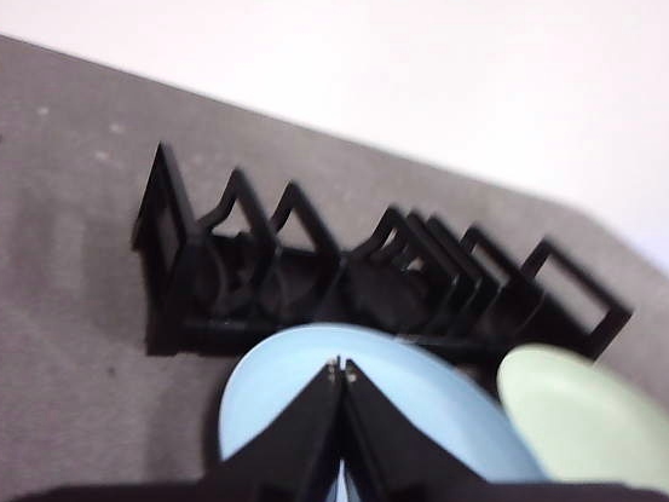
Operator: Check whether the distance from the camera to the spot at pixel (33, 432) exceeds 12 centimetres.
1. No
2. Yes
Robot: 2.
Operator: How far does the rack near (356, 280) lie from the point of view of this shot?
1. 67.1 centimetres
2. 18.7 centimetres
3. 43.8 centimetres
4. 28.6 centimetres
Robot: 3.
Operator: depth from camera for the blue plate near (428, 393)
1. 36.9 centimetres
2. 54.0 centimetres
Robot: 1.
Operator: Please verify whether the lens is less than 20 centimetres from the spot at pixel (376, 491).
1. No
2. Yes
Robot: 2.
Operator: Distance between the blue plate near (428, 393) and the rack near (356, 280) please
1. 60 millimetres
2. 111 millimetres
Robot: 2.
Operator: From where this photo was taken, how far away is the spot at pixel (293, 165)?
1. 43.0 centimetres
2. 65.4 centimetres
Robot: 2.
